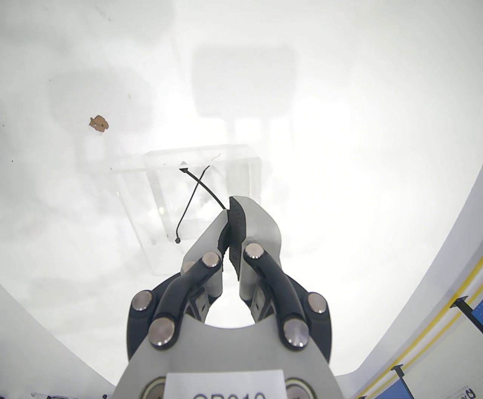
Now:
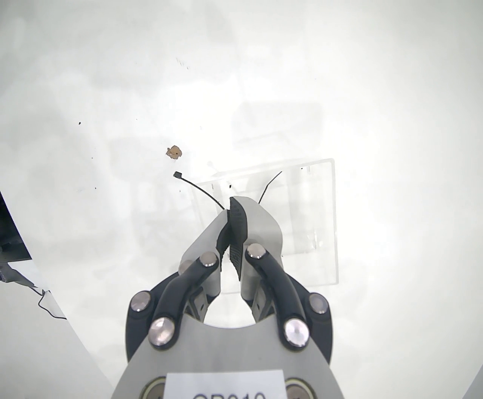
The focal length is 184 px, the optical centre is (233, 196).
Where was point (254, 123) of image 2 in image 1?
[190, 100]
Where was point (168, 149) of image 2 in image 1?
[91, 119]
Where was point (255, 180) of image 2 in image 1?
[192, 162]
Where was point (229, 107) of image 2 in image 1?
[162, 78]
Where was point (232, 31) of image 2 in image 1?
out of view
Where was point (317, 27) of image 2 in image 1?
out of view
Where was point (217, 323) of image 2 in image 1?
hidden
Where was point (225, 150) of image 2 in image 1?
[158, 128]
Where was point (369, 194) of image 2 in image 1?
[302, 184]
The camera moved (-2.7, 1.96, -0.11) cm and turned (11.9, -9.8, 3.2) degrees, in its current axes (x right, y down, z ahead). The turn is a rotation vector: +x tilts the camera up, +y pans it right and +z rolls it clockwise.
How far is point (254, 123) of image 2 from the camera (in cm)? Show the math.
Same point in image 1: (190, 100)
Lens distortion: small
Without the rotation = (190, 100) rotated by (-11.9, 9.8, -3.2) degrees = (221, 148)
Shift in x = 221 − 254 = -33 px
Pixels from centre = 221 − 233 = -12 px
Depth = (focal length × move right − pixels from centre × move ahead) / shift = (184 × (-2.7) − (-12) × (-0.11)) / (-33) = (-496.8 − 1.32) / (-33) = -498.12 / (-33) = 15.1 cm
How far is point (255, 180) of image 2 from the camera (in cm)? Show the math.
Same point in image 1: (192, 162)
Lens distortion: small
Without the rotation = (192, 162) rotated by (-11.9, 9.8, -3.2) degrees = (224, 202)
Shift in x = 224 − 255 = -31 px
Pixels from centre = 224 − 233 = -9 px
Depth = (focal length × move right − pixels from centre × move ahead) / shift = (184 × (-2.7) − (-9) × (-0.11)) / (-31) = (-496.8 − 0.99) / (-31) = -497.79 / (-31) = 16.1 cm
